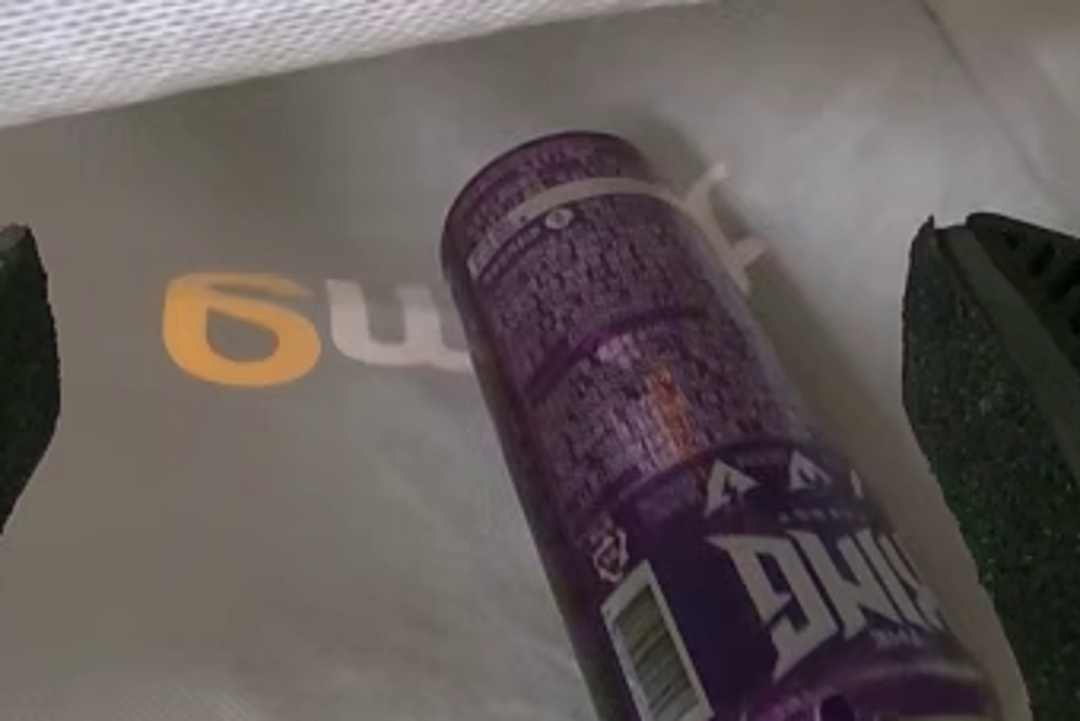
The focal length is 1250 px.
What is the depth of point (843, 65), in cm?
33.6
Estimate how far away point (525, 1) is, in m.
0.114
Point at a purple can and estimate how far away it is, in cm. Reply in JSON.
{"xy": [681, 500], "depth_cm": 19.9}
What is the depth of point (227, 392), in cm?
26.5
